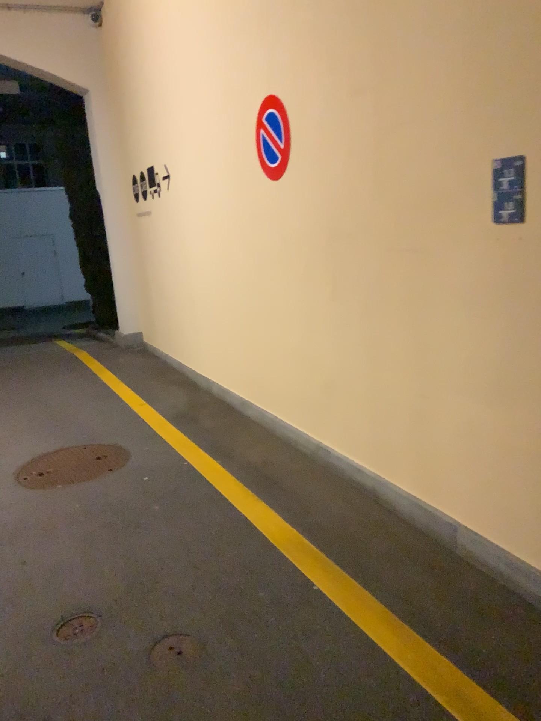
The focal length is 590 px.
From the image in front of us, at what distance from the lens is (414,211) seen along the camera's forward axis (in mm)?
2602

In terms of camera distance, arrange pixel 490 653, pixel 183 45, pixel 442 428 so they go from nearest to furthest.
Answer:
1. pixel 490 653
2. pixel 442 428
3. pixel 183 45

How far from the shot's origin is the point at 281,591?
251 centimetres

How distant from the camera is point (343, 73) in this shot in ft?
9.48

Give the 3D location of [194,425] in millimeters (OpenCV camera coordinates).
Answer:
(-601, 584, 4773)

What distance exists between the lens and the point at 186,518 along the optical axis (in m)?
3.22

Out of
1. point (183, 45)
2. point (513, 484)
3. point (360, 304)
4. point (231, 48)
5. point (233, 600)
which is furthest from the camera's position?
point (183, 45)

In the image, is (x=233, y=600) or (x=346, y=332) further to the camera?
(x=346, y=332)

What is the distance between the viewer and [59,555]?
2.95m

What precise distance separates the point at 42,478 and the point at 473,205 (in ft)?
10.4

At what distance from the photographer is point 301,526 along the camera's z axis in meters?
3.03

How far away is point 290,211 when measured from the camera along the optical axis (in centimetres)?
366

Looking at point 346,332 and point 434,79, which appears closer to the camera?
point 434,79

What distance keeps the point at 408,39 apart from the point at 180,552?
8.22ft

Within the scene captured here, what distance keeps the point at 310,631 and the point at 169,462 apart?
2037 mm

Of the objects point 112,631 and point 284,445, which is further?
point 284,445

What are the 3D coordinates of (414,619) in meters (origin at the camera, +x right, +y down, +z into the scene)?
(0.55, 1.02, 2.26)

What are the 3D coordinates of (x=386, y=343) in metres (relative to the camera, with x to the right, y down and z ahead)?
(0.59, -0.04, 2.98)

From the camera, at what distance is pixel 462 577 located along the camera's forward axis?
8.10 feet

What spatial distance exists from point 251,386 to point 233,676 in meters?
2.82

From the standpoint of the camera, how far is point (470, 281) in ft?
7.77

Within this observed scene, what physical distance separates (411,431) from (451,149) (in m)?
1.31

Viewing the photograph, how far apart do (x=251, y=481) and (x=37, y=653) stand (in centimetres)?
161
